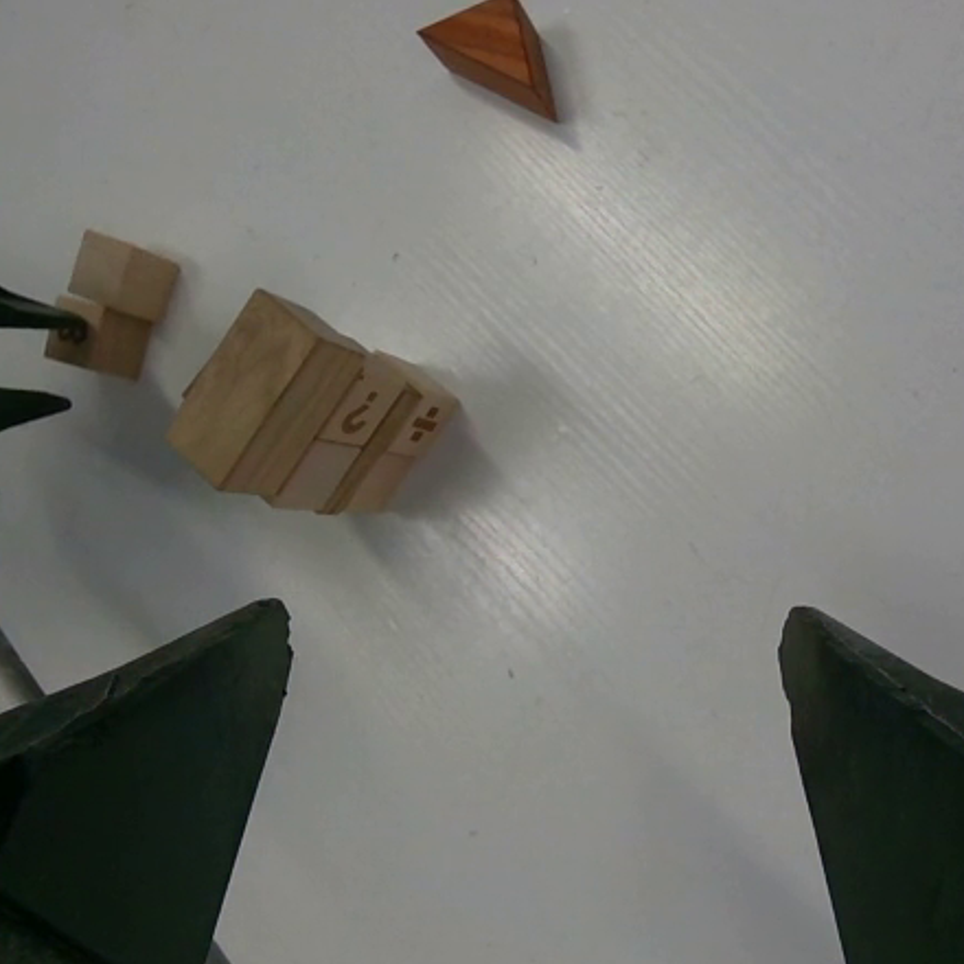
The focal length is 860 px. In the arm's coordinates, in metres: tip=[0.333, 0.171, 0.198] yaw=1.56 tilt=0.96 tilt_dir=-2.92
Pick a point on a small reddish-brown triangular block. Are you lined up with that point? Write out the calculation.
Small reddish-brown triangular block: at (485, 44)
Going straight down, the gripper lands at: (706, 587)
Offset right in the picture ≈ -0.078 m
Offset up in the picture ≈ 0.207 m
Picture right, in the arm's axes = (cos(yaw), sin(yaw)) = (cos(1.56), sin(1.56)) = (0.011, 1.000)
Picture up, in the arm's axes = (-sin(yaw), cos(yaw)) = (-1.000, 0.011)
Move = offset right × picture right + offset up × picture up = -0.078 × (0.011, 1.000) + 0.207 × (-1.000, 0.011) = (-0.208, -0.076) m
Goal = tip + move = (0.333, 0.171) + (-0.208, -0.076) = (0.125, 0.095) m
Length of the move = √((-0.208)² + (-0.076)²) = 0.221 m
Lined up (within 0.02 m)? 0.221 ≥ 0.02, so no
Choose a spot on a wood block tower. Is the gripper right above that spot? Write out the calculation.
Wood block tower: at (305, 421)
Going straight down, the gripper lands at: (706, 587)
Offset right in the picture ≈ -0.117 m
Offset up in the picture ≈ 0.056 m
Picture right, in the arm's axes = (cos(yaw), sin(yaw)) = (cos(1.56), sin(1.56)) = (0.011, 1.000)
Picture up, in the arm's axes = (-sin(yaw), cos(yaw)) = (-1.000, 0.011)
Move = offset right × picture right + offset up × picture up = -0.117 × (0.011, 1.000) + 0.056 × (-1.000, 0.011) = (-0.057, -0.116) m
Goal = tip + move = (0.333, 0.171) + (-0.057, -0.116) = (0.276, 0.055) m
Length of the move = √((-0.057)² + (-0.116)²) = 0.129 m
Lined up (within 0.02 m)? 0.129 ≥ 0.02, so no
